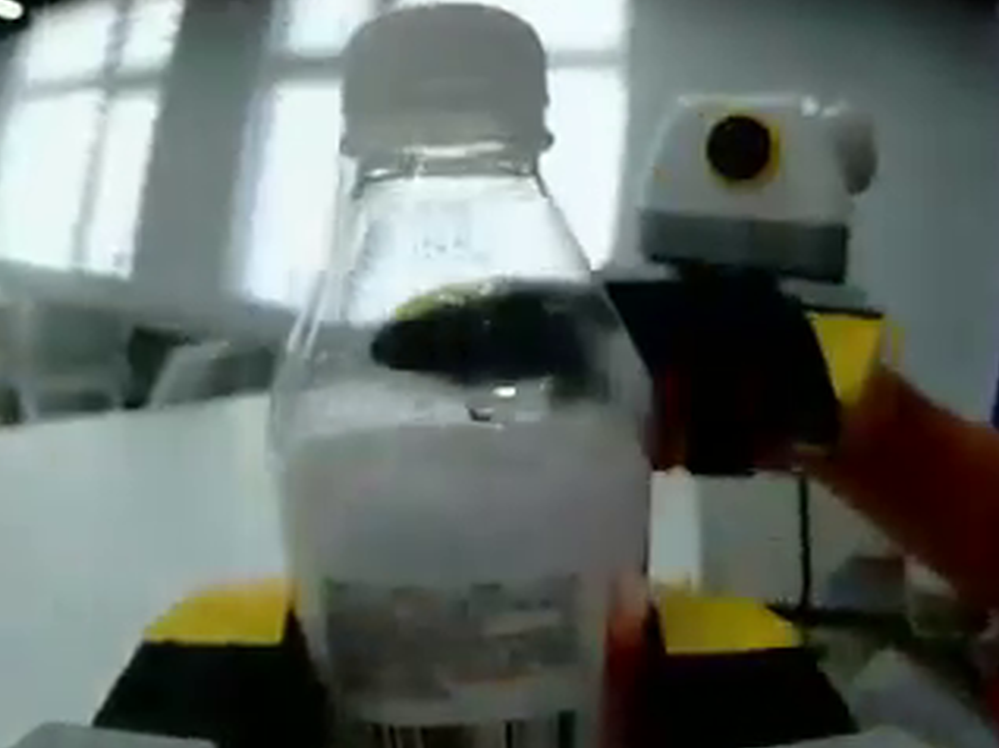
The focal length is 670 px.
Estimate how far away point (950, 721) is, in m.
0.22
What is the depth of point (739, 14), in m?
2.36
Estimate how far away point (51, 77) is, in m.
3.46
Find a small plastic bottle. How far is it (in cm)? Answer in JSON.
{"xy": [463, 476], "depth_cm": 7.4}
